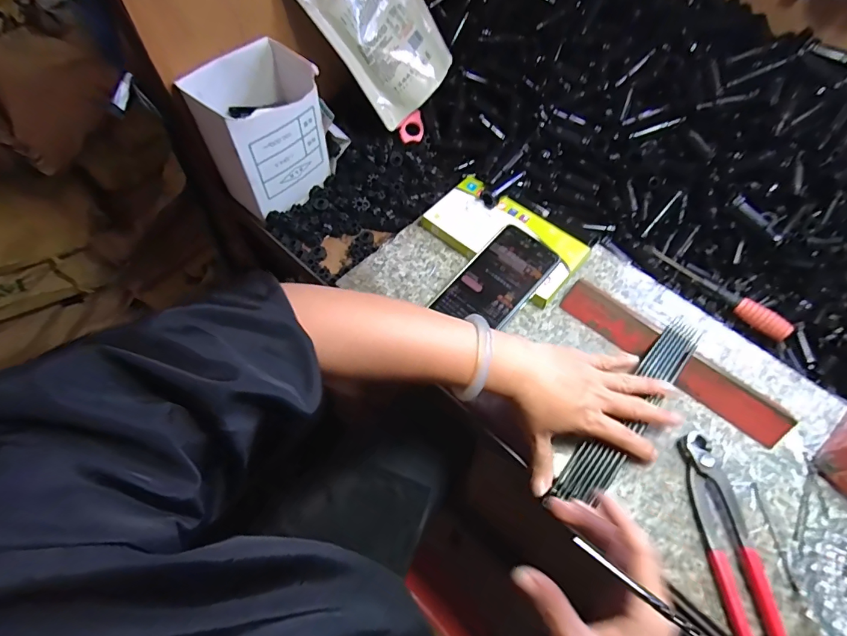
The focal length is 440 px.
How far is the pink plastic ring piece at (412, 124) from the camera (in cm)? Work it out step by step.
Opposite edges: (417, 109), (417, 143)
Actual span across the line of sight ≈ 4.5 cm
Apparent span = 143 - 109 = 34 px
Depth = focal length × actual span / apparent span = 440 × 4.5 / 34 = 58.2 cm
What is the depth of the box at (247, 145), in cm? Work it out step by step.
Opposite edges: (232, 51), (306, 199)
Actual span across the line of sight ≈ 19.5 cm
Apparent span = √((306 - 232)² + (199 - 51)²) = 165 px
Depth = focal length × actual span / apparent span = 440 × 19.5 / 165 = 52.0 cm
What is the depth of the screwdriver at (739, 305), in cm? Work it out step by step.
Opposite edges: (645, 249), (793, 332)
Actual span across the line of sight ≈ 18.8 cm
Apparent span = √((793 - 645)² + (332 - 249)²) = 170 px
Depth = focal length × actual span / apparent span = 440 × 18.8 / 170 = 48.7 cm
